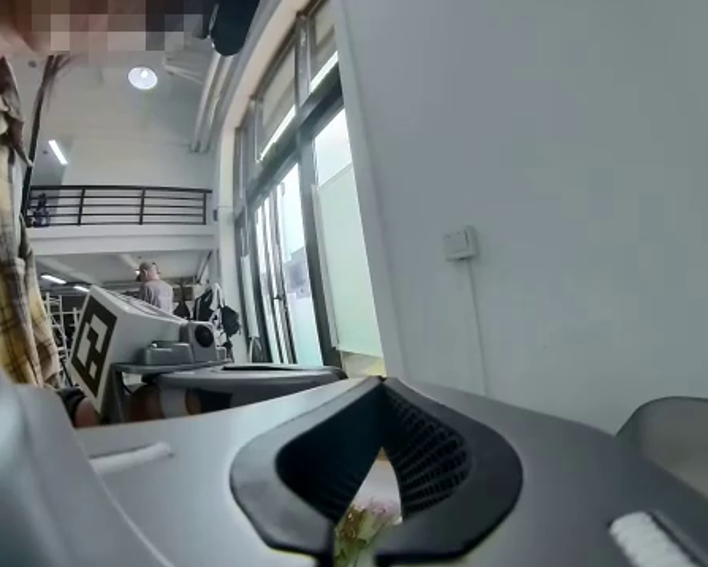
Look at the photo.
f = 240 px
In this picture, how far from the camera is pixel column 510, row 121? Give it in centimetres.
Approximately 44.8 centimetres.
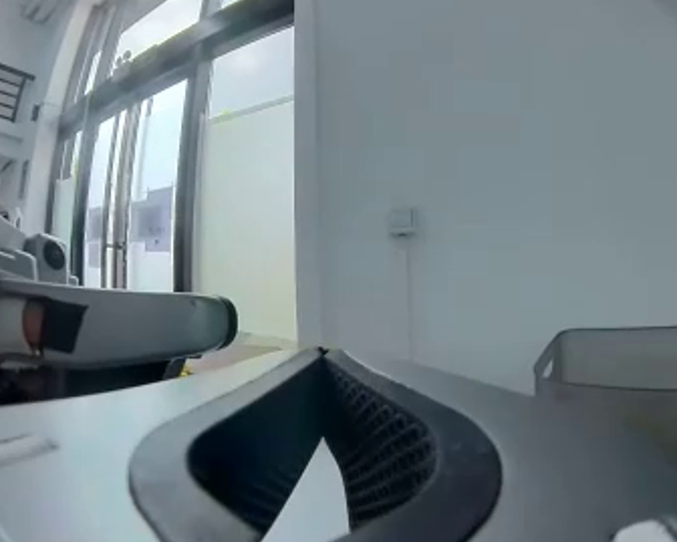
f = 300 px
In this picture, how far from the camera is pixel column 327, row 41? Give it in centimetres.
Approximately 97.1 centimetres.
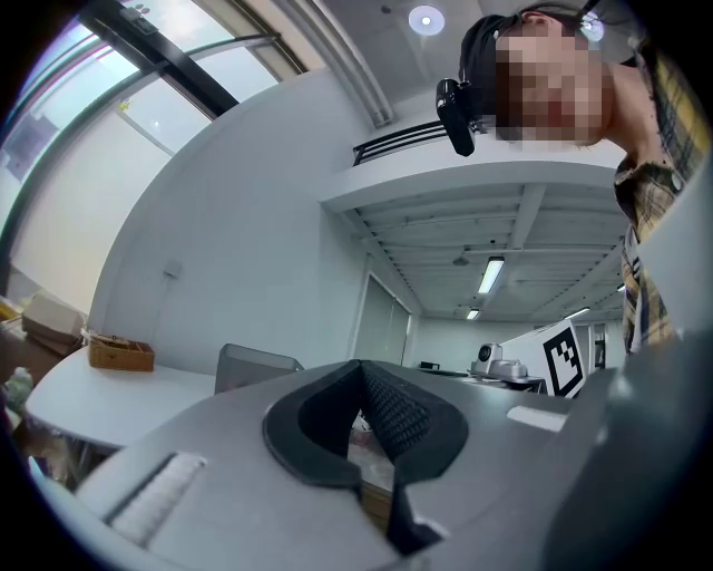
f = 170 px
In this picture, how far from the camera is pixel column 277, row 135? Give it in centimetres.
Approximately 114.1 centimetres.
